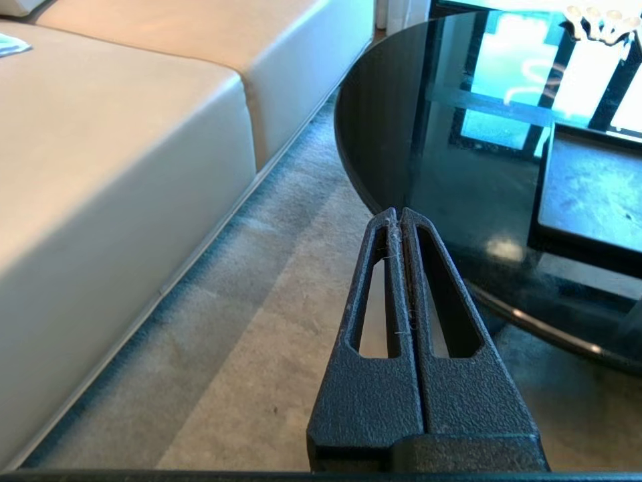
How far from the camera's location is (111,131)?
71.9 centimetres

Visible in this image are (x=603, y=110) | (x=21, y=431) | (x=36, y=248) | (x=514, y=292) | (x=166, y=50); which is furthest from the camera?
(x=166, y=50)

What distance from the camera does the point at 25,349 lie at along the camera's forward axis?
0.595 meters

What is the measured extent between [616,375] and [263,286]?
2.534 feet

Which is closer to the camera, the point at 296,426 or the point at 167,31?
the point at 296,426

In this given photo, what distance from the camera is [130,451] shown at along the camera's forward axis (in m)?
0.786

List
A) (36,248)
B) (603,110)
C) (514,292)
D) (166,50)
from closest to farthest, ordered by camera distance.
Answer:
(514,292)
(36,248)
(603,110)
(166,50)

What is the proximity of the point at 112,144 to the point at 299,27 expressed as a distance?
0.570 m

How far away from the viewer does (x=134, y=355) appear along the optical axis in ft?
3.011

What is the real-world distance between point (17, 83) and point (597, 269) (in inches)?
37.86

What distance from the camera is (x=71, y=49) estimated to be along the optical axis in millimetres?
932

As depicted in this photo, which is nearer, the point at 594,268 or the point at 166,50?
the point at 594,268

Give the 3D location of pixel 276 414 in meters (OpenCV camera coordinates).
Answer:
(-0.082, 0.322, 0.818)

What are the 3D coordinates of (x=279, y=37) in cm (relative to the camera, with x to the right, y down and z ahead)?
(-9.0, -44.8, 99.2)

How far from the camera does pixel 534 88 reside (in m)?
0.761

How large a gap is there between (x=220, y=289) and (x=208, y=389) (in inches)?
9.52

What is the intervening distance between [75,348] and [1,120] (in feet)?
1.239

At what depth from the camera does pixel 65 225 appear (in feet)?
1.963

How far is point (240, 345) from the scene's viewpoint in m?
0.924

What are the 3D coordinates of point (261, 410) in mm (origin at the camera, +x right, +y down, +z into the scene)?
(-111, 316, 824)

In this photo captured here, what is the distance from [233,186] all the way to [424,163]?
1.677 ft

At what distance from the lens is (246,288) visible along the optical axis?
102.6cm

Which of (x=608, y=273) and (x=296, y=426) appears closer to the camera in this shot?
(x=608, y=273)
